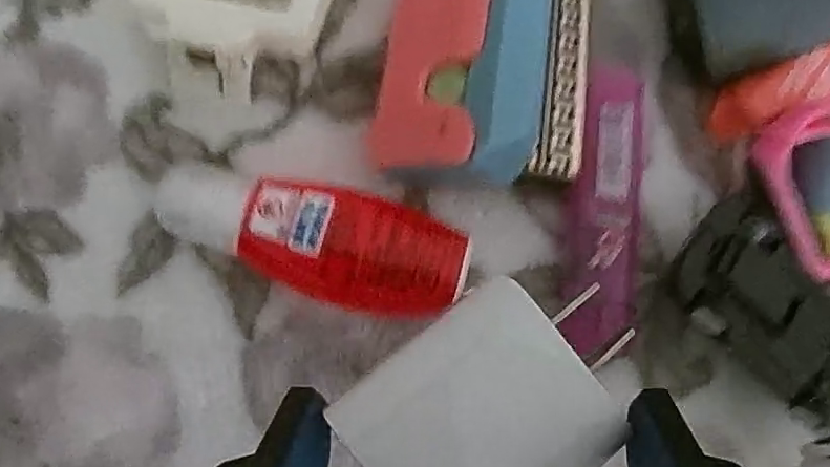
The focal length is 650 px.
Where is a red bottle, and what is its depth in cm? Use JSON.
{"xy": [350, 241], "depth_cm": 14.2}
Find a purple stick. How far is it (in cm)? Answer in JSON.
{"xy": [608, 189], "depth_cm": 16.6}
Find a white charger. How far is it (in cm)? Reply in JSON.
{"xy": [482, 430], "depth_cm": 10.6}
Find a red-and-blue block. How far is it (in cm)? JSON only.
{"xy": [466, 63], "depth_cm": 14.8}
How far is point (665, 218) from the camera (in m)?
0.179
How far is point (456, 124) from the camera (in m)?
0.142
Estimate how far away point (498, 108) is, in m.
0.142
